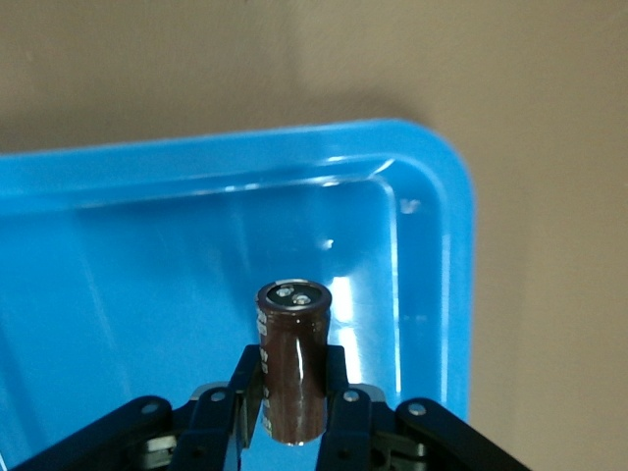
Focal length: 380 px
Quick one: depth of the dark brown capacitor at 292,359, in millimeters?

Around 142 millimeters

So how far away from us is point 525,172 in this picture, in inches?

Around 7.0 inches

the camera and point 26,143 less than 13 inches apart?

Yep

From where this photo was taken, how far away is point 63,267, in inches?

Around 6.8 inches

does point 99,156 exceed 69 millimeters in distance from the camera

Yep

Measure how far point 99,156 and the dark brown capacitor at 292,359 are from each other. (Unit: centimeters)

Around 10.1 centimeters

